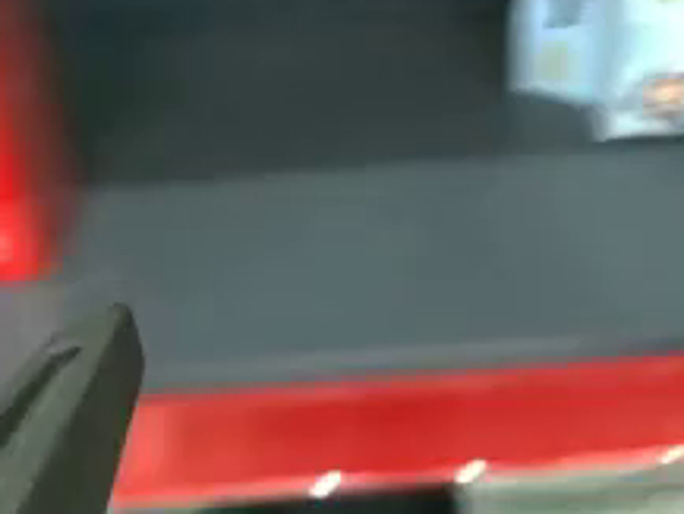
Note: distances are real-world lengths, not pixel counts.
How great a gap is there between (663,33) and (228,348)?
9.25 inches

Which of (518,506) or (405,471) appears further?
(518,506)

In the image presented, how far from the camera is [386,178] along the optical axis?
49.4 centimetres

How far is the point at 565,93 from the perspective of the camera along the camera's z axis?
0.538 meters

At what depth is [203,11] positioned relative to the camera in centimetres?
64.3

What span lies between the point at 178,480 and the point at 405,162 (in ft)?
0.634

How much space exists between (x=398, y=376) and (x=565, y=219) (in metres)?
0.120

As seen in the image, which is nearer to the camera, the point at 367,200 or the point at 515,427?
the point at 515,427

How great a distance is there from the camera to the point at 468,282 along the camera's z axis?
422mm

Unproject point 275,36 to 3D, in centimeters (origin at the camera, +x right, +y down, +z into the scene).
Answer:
(-3.6, -12.6, 63.2)

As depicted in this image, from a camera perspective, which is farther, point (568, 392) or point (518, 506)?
point (518, 506)

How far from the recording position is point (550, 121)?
52.4 centimetres

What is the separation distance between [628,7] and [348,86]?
168 millimetres

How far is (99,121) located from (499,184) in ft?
0.713

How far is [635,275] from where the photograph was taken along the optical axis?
0.413 m

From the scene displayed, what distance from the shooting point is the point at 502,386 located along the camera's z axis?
1.242 ft

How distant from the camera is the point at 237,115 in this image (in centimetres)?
56.1

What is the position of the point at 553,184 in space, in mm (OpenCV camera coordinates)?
(97, -33, 477)

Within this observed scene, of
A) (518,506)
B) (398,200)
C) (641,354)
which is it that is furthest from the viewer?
(518,506)

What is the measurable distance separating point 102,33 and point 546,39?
27.2 cm

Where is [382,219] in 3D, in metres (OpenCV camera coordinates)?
(0.019, -0.016, 0.467)

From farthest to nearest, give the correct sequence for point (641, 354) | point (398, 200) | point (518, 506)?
point (518, 506), point (398, 200), point (641, 354)

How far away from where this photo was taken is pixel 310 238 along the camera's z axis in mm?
461
